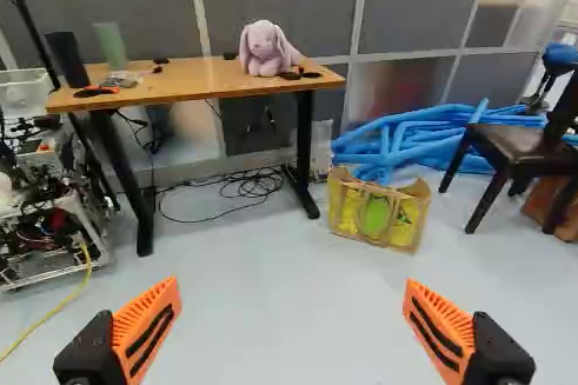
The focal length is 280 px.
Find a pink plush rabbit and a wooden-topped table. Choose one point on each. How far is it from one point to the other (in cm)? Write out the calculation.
Pink plush rabbit: at (266, 48), depth ≈ 109.4 cm
Wooden-topped table: at (180, 87), depth ≈ 103.6 cm
Difference across the image ≈ 36.0 cm
Depth difference = 109.4 - 103.6 = 5.8 cm
Straight-line distance = sqrt(difference across the image^2 + depth difference^2) = sqrt(36.0^2 + 5.8^2) = 36.5 cm
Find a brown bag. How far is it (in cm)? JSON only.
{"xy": [573, 212], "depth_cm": 140.6}
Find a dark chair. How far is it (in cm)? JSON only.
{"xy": [516, 145], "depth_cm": 131.4}
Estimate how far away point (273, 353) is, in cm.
101.4
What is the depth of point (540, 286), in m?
1.242
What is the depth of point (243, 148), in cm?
185.8
